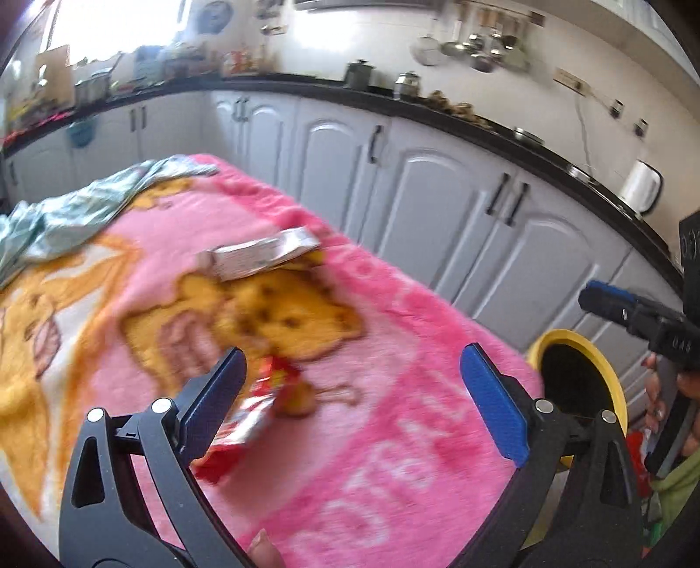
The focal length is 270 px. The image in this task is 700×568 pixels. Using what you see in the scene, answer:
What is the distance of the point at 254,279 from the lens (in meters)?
0.26

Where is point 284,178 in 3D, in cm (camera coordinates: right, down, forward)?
(-28.3, -43.0, 108.0)

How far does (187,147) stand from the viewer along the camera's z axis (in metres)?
1.26

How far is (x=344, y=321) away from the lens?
9.93 inches

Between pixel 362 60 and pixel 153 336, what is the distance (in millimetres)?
1445

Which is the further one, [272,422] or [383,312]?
[383,312]

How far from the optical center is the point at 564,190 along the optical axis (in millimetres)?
486

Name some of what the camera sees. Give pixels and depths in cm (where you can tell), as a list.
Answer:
- yellow bin [582,372]
- cabinets [438,210]: 75.1 cm
- pink blanket [394,437]: 17.4 cm
- silver wrapper [263,256]: 26.3 cm
- red wrapper [245,420]: 14.8 cm
- crumpled grey-green cloth [66,214]

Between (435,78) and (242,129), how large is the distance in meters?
0.96

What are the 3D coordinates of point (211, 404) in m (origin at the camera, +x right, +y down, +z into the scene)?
(-0.048, 0.044, 0.077)

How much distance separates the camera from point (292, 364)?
0.20 metres

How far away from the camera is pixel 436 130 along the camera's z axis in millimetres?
635

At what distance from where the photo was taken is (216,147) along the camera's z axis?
4.226ft

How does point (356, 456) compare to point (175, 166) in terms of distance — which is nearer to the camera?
point (356, 456)

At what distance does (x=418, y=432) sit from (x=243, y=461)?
13.0 centimetres

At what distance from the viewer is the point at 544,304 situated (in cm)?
65.3

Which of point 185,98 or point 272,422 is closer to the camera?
point 272,422

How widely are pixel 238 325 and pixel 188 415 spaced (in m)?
0.16
